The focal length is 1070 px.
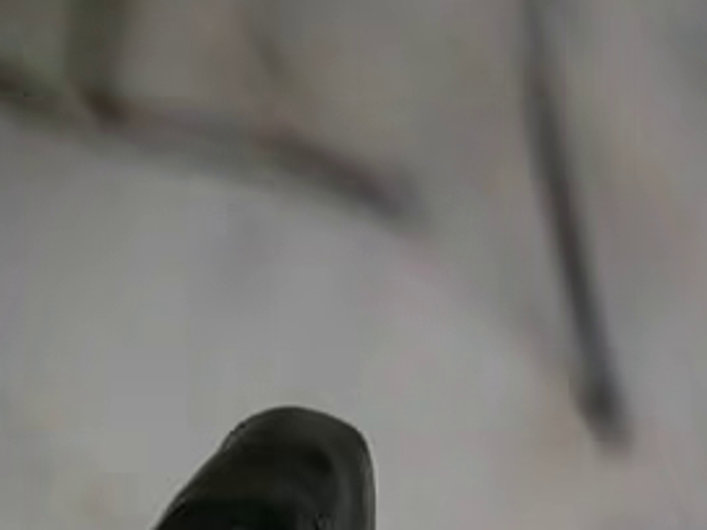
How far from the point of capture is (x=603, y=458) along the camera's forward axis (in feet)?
2.318

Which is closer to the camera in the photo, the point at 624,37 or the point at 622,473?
the point at 622,473

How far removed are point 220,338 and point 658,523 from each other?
363 mm

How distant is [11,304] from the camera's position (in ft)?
2.972

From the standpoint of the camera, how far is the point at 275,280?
0.841m

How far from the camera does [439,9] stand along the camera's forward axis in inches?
34.47

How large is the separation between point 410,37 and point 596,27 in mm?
147

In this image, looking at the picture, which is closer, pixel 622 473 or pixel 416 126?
pixel 622 473

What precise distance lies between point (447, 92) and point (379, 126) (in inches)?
2.34

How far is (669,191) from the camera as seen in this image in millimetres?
793

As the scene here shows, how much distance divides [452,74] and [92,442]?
0.398 metres

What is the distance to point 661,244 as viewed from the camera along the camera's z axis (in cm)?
78.2

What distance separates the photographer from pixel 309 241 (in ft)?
2.767

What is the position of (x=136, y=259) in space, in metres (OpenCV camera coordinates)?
(-0.166, -0.002, 0.883)

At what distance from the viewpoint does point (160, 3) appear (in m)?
0.959

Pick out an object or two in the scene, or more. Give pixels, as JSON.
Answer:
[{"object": "thin rack leg", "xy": [551, 157]}]

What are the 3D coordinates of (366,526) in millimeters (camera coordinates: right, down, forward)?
(1, 24, 99)
